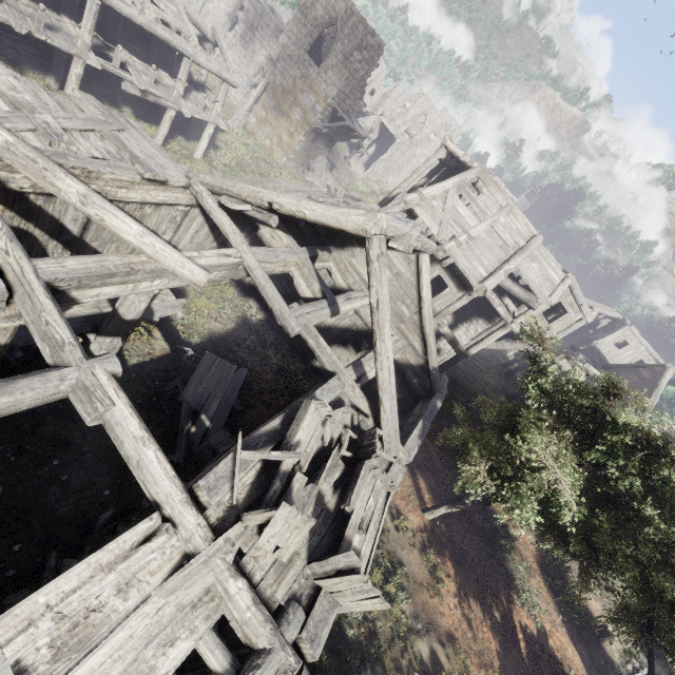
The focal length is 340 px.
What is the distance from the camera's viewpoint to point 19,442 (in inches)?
280

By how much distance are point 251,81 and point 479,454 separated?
1321 inches

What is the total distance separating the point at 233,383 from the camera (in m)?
10.5

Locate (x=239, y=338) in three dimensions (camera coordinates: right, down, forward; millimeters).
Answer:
(-3929, 21, 13594)

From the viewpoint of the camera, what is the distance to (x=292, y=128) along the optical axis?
27109mm

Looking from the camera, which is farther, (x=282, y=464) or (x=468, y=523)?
(x=468, y=523)

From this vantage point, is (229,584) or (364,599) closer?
(229,584)

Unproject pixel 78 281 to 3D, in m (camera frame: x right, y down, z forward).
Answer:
(-4.10, -0.89, 5.34)

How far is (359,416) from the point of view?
27.1ft

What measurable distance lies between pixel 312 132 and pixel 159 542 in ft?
99.2

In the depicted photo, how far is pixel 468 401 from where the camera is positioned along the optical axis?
68.8 ft

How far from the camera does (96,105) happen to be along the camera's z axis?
845cm

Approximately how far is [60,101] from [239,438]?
8631 millimetres

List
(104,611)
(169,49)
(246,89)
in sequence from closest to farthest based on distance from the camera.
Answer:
(104,611) < (169,49) < (246,89)

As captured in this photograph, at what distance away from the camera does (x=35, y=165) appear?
17.7 ft

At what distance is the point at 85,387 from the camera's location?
4.43 meters

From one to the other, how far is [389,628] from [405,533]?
2760 mm

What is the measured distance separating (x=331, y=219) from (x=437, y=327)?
36.1 feet

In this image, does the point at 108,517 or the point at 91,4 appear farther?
the point at 91,4

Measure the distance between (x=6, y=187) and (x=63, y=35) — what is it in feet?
40.9

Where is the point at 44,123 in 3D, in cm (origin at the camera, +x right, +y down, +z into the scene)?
(-554, -404, 639)

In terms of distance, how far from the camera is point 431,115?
43781mm

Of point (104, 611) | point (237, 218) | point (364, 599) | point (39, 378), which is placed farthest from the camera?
point (237, 218)
